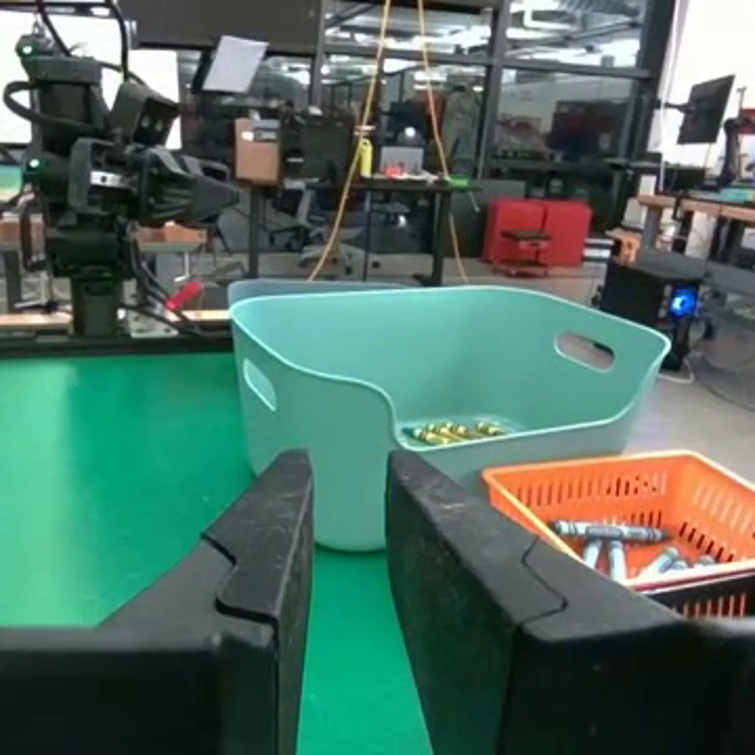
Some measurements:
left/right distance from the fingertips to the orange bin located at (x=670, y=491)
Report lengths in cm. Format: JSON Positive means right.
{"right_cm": 22}
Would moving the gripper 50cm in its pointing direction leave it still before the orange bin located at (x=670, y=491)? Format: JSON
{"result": false}
